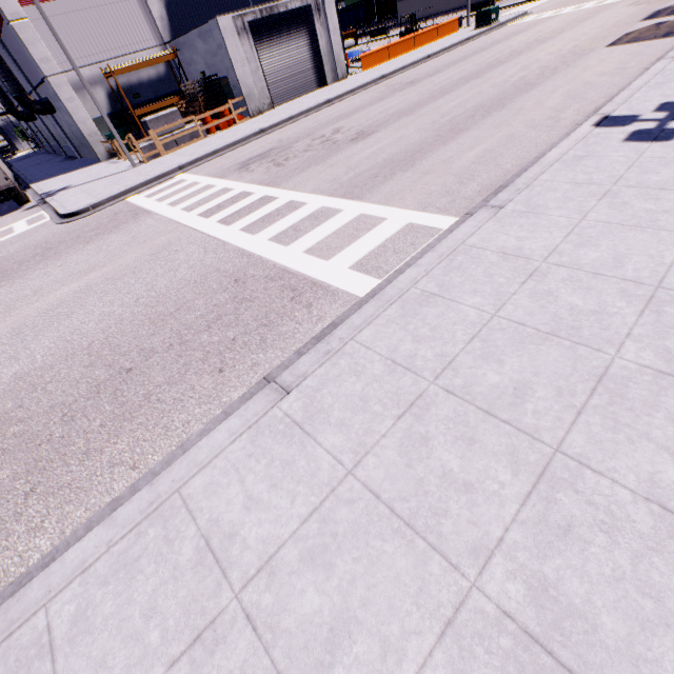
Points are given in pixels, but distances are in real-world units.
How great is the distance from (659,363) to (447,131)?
409 inches

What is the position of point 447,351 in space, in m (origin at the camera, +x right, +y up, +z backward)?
(1.29, -0.17, -3.95)

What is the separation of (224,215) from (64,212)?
31.4ft

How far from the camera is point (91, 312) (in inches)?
297

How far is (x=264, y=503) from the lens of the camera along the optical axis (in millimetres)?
3145

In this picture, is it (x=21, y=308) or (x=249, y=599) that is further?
(x=21, y=308)

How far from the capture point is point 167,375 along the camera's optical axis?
5.28m

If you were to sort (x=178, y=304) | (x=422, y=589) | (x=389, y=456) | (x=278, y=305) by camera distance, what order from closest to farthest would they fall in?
1. (x=422, y=589)
2. (x=389, y=456)
3. (x=278, y=305)
4. (x=178, y=304)

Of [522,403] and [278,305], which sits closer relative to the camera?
[522,403]

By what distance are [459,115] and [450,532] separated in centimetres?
1364

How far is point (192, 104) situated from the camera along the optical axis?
2164cm

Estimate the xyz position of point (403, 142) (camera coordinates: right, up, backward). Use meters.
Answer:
(2.21, 6.43, -11.15)

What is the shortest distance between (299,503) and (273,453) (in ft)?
2.07

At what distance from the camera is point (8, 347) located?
7.26 meters

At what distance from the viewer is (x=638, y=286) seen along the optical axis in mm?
3965

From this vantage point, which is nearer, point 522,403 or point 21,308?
point 522,403

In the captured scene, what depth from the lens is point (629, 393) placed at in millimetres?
3084

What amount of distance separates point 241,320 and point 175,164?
14748mm

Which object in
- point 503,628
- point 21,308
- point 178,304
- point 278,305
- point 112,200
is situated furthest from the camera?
point 112,200

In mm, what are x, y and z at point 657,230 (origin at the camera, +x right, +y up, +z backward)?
(4390, 1463, -4613)

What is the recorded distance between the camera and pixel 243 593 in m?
2.66

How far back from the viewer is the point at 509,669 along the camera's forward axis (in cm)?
204

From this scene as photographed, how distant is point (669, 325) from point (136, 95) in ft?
103
